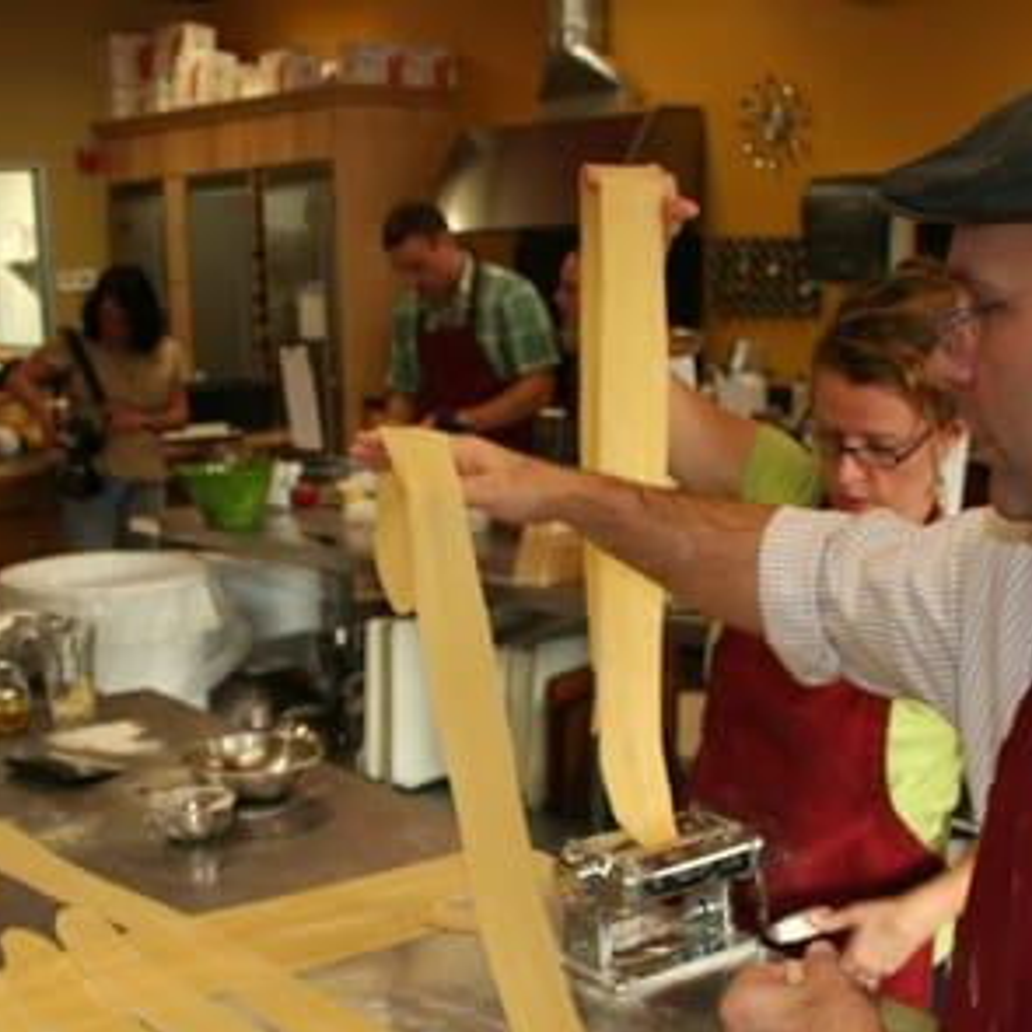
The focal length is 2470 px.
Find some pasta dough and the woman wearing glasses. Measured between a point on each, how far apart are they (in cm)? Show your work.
Pasta dough: pixel (509, 834), depth ~ 177.3 cm
Woman wearing glasses: pixel (837, 736), depth ~ 223.4 cm
Difference in the image plane ~ 31.3 cm
Depth difference = 223.4 - 177.3 = 46.1 cm
Distance = sqrt(difference in the image plane**2 + depth difference**2) = sqrt(31.3**2 + 46.1**2) = 55.7 cm
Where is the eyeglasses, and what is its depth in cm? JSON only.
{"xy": [991, 306], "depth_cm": 150.0}
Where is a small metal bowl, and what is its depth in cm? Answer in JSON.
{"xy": [257, 760], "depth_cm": 254.8}
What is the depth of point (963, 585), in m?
1.803
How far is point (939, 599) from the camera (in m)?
1.822
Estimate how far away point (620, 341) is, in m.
1.976
